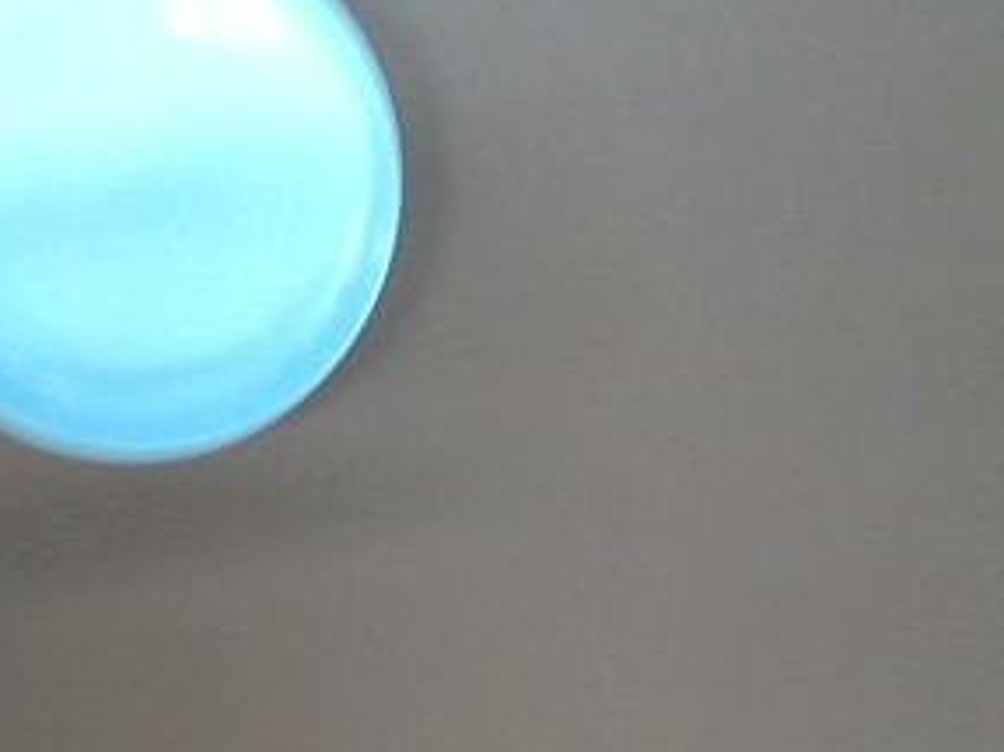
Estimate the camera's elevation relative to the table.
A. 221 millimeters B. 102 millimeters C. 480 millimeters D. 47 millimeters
C
